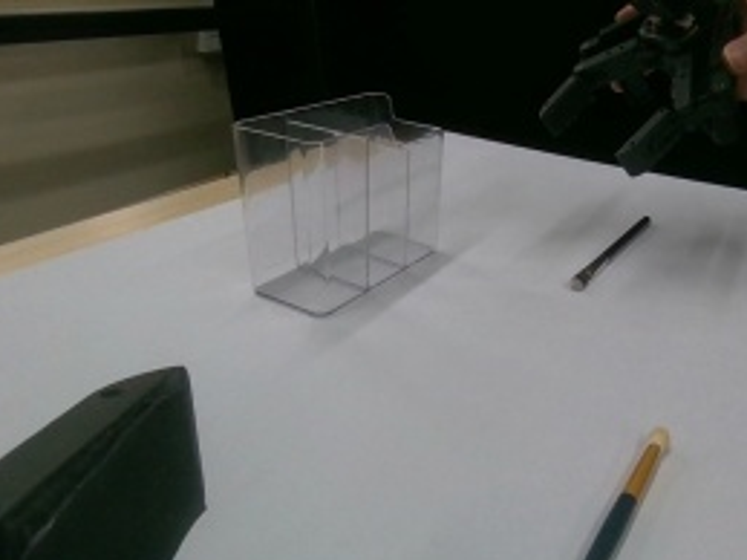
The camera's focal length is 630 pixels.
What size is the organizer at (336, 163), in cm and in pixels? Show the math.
Actual size ~ 12.8 cm
Edge pixels: (332, 102), (360, 296)
Apparent size = sqrt((360 - 332)**2 + (296 - 102)**2) = 196 px
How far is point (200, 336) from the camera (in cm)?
34.0
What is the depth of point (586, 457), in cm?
27.4
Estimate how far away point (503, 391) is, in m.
0.31
